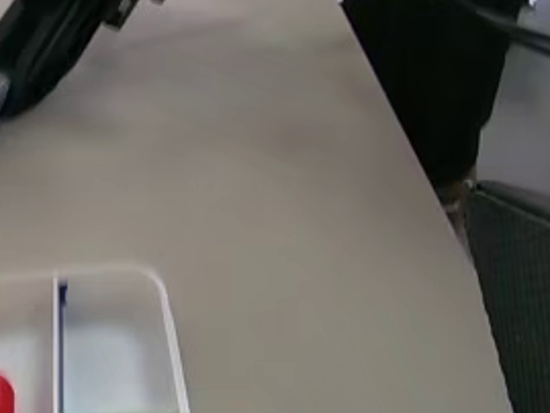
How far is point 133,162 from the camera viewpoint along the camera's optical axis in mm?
349

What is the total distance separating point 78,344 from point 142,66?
17.9 cm

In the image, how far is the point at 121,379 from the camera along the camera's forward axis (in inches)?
10.33

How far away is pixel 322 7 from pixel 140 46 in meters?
0.108

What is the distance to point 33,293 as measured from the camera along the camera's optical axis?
11.03 inches

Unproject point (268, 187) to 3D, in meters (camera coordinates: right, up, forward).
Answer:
(-0.003, 0.009, 0.342)

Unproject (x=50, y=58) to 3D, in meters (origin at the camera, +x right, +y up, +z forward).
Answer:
(-0.106, 0.070, 0.366)

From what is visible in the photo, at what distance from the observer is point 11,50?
0.362 meters

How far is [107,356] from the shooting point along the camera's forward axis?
0.268m

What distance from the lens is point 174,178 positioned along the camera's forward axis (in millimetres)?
342

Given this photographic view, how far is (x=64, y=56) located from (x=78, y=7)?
0.025m

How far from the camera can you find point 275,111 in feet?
1.254

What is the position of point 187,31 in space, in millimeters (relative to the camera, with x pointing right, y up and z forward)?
(-48, 95, 432)

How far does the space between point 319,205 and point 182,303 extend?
76 millimetres

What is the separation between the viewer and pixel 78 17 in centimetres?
37.4

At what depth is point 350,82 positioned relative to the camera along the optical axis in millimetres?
403
